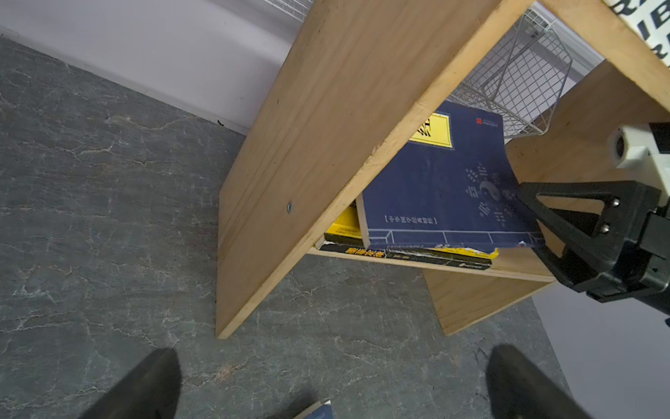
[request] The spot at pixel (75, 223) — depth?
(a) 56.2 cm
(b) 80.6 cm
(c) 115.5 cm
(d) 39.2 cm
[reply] (d) 39.2 cm
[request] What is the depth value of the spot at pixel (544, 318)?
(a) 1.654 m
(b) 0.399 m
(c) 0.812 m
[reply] (c) 0.812 m
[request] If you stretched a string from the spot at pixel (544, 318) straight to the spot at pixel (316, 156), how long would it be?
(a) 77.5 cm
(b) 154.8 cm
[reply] (a) 77.5 cm
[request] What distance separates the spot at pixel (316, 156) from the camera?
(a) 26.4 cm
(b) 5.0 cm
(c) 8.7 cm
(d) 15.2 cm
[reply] (a) 26.4 cm
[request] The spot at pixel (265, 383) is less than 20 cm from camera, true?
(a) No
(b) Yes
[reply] (a) No
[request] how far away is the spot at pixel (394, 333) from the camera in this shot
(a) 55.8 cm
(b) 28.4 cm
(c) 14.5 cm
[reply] (a) 55.8 cm
